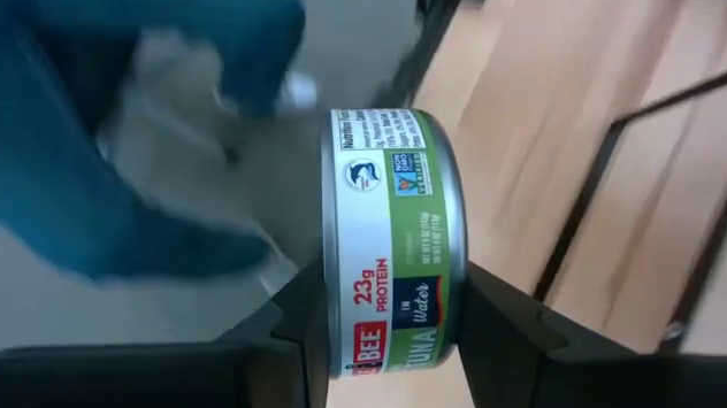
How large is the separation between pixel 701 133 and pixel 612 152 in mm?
79

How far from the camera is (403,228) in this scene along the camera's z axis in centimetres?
8.6

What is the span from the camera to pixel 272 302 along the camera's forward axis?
0.242 ft

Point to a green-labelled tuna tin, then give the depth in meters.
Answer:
(391,229), 0.085 meters

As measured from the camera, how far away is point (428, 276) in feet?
0.281

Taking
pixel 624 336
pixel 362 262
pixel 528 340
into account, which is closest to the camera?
pixel 528 340

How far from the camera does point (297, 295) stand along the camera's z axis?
0.076 meters

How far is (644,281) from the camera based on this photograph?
0.312 m

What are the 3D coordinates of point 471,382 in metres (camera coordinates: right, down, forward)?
(0.025, 0.042, 0.087)

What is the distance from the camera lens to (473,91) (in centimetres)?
32.6

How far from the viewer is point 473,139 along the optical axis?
0.323 meters

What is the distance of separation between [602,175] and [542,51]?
4.76 inches

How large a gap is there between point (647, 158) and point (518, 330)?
342 mm

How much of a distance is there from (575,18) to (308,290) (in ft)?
1.212

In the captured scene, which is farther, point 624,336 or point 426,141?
point 624,336

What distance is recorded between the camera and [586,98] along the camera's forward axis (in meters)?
0.324

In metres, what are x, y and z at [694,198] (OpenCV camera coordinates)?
(0.285, -0.005, 0.317)

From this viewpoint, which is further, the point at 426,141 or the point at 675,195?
the point at 675,195
